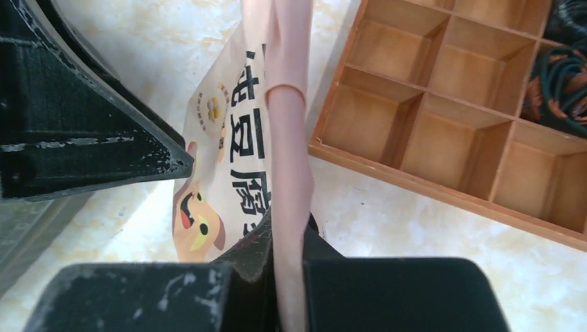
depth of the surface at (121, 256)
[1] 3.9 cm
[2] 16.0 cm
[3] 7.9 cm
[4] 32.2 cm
[4] 32.2 cm
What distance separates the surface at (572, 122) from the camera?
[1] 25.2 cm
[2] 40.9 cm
[1] 25.2 cm
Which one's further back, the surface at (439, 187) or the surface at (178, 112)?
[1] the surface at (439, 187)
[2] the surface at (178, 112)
[2] the surface at (178, 112)
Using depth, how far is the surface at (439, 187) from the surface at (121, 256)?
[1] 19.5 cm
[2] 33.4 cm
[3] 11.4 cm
[2] 33.4 cm
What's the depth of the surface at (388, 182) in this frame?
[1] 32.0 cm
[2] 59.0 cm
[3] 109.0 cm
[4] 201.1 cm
[1] 32.0 cm
